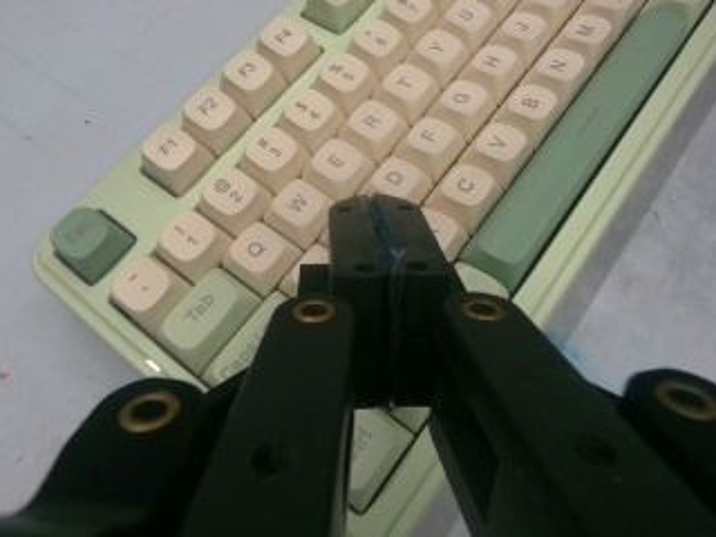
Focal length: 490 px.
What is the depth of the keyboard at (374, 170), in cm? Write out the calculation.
Actual size: about 20.1 cm
Edges: (47, 234), (678, 111)
Size in the image = sqrt((678 - 47)^2 + (234 - 111)^2) = 643 px
Distance from the camera = focal length * actual size / size in the image = 490 * 20.1 / 643 = 15.3 cm
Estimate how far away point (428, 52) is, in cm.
16.5
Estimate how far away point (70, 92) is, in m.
0.23
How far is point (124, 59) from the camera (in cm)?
23.4
